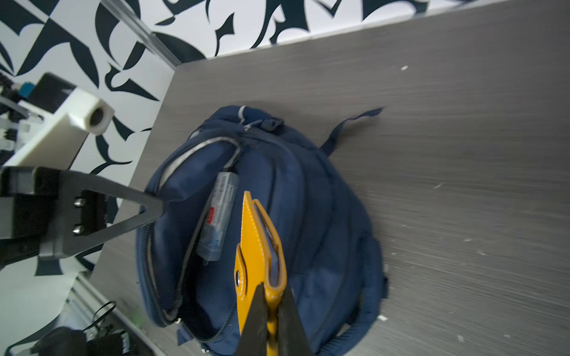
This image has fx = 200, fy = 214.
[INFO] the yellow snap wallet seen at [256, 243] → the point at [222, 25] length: 65.7 centimetres
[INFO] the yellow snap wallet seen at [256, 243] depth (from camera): 10.3 centimetres
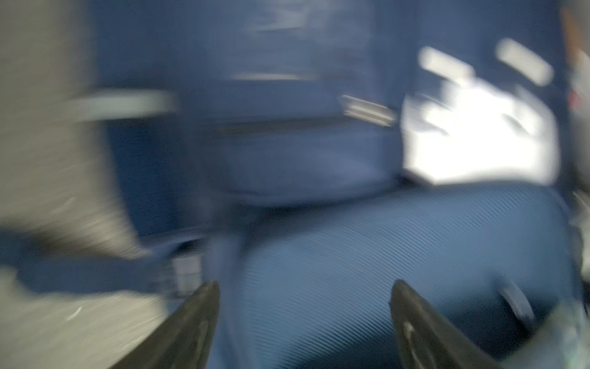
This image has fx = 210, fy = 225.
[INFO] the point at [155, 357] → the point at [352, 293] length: 12.1 centimetres
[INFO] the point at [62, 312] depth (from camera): 14.0 centimetres
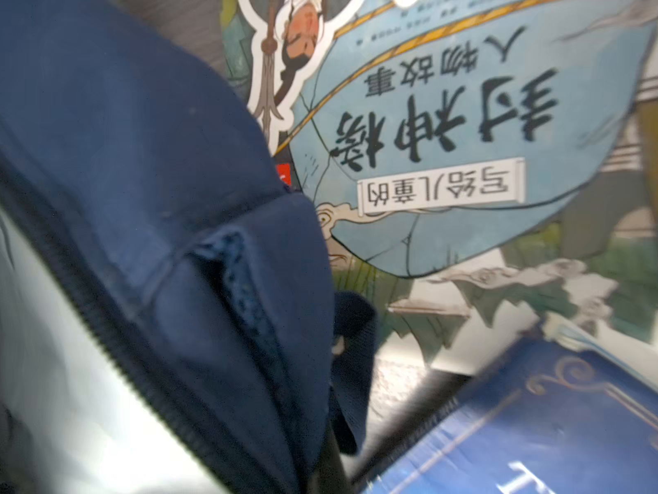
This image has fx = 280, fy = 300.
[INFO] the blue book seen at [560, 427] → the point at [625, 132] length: 8.8 centimetres
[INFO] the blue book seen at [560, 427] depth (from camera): 9.5 centimetres
